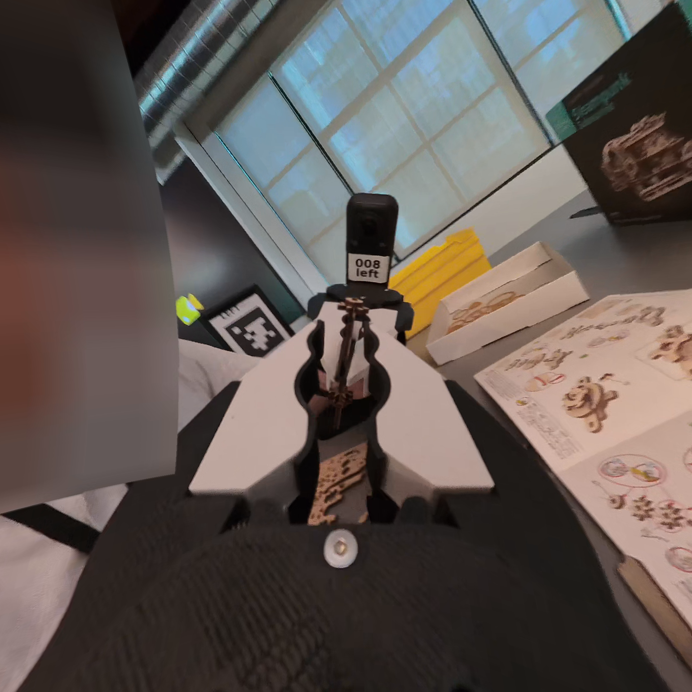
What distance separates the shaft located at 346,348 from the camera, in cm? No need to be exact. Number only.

16

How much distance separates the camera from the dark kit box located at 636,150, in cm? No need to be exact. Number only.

29

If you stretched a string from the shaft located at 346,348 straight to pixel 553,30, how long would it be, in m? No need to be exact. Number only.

3.56

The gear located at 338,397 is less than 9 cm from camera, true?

No

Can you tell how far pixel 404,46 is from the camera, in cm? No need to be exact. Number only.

239

